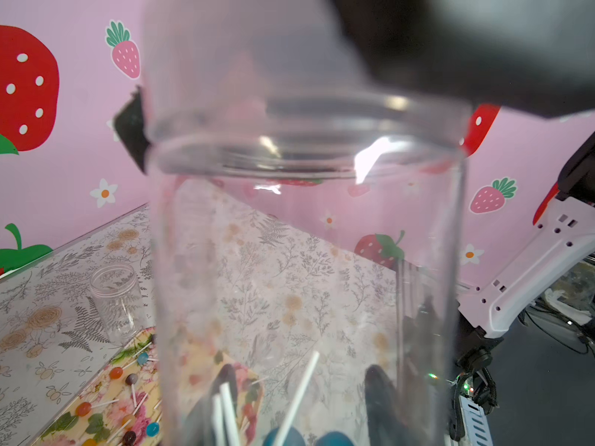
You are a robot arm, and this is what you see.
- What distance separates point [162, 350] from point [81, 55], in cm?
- about 52.5 cm
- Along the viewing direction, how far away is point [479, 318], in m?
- about 0.356 m
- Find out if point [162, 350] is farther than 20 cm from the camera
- yes
